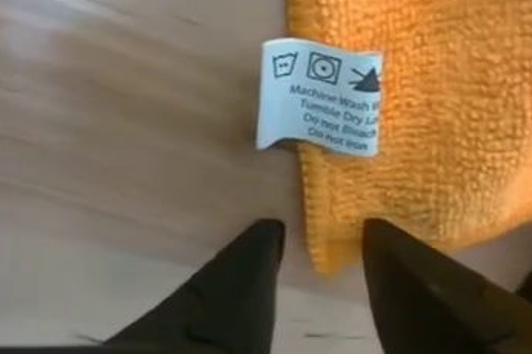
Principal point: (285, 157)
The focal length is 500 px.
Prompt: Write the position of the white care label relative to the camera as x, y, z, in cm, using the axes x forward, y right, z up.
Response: (7.8, 0.6, 0.9)

